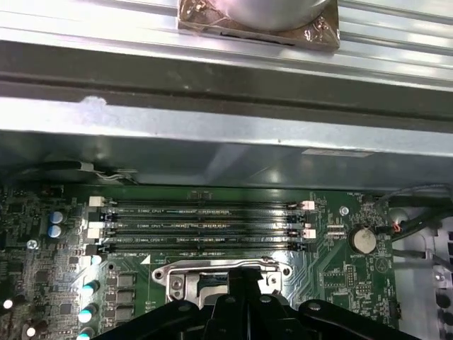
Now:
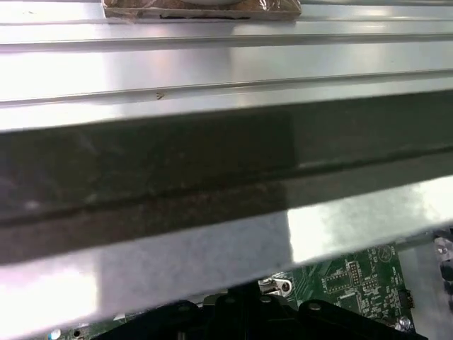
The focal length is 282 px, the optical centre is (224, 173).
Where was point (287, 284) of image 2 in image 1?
[287, 269]
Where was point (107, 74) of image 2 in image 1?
hidden
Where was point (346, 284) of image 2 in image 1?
[341, 283]
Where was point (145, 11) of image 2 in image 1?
[209, 28]
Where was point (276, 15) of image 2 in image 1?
[317, 45]
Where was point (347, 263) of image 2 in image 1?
[345, 265]
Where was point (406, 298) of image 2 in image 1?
[395, 309]
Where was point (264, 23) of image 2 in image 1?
[306, 51]
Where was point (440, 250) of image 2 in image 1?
[438, 277]
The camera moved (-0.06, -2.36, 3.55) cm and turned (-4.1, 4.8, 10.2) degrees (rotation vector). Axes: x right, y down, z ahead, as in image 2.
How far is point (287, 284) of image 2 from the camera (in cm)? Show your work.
Same point in image 1: (287, 269)
Lens distortion: small
Corrected for the turn = (287, 269) rotated by (4.1, -4.8, -10.2) degrees = (275, 236)
Parallax in y = 236 − 284 = -48 px
Pixels from centre = 236 − 173 = 63 px
Depth = (focal length × move down − pixels from centre × move ahead) ÷ parallax = (282 × (-2.36) − 63 × 3.55) ÷ (-48) = (-665.52 − 223.65) ÷ (-48) = -889.17 ÷ (-48) = 18.5 cm
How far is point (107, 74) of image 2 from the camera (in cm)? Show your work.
Same point in image 1: hidden, so can't triangulate
Depth by eye ≈ 20.2 cm
